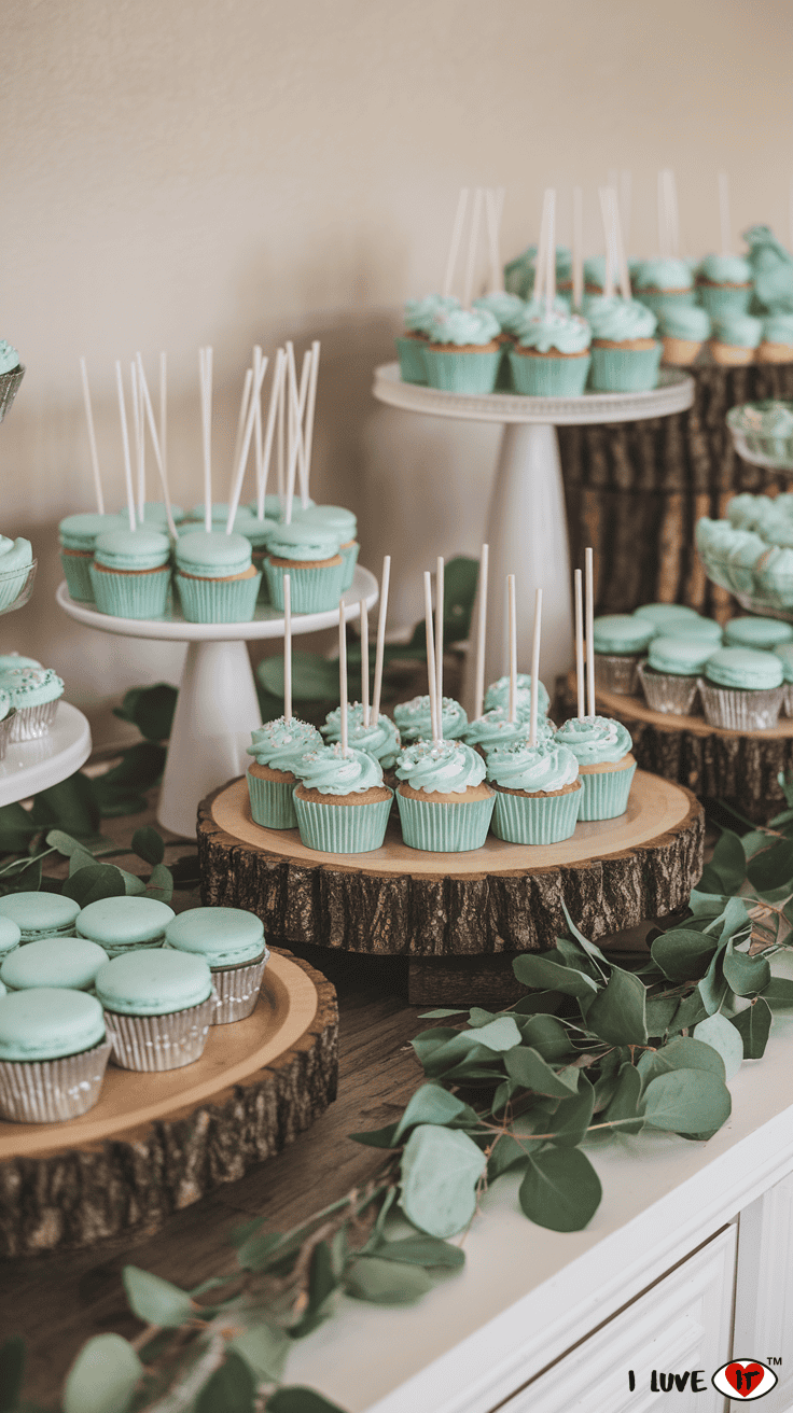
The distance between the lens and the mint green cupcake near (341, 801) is 1.20 m.
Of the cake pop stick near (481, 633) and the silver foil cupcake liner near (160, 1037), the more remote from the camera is the cake pop stick.
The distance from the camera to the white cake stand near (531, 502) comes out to 1.68 m.
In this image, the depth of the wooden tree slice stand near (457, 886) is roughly 1.18 m.
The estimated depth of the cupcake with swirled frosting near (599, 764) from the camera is 1.26 m.
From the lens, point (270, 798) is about 1.24 m away.
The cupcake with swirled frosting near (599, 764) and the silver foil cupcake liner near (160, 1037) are 0.36 m apart.
